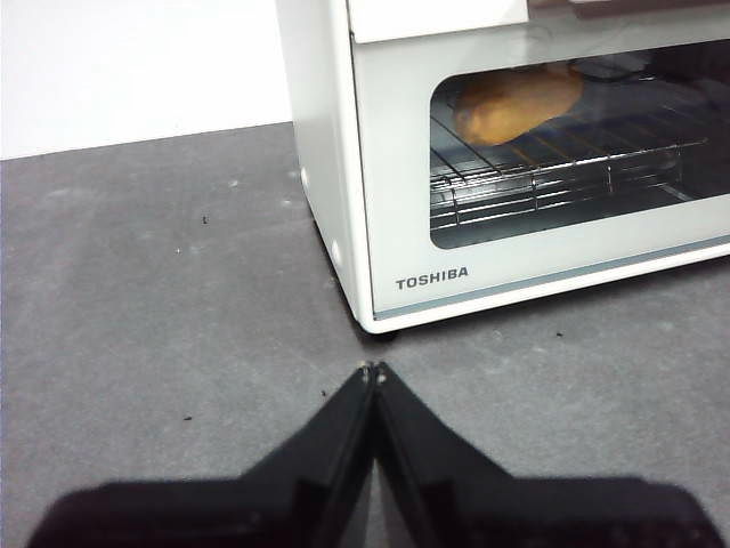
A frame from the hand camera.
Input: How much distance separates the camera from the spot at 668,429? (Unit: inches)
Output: 9.9 in
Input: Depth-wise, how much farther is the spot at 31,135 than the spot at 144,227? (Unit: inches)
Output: 6.8 in
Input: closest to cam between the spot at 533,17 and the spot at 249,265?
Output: the spot at 533,17
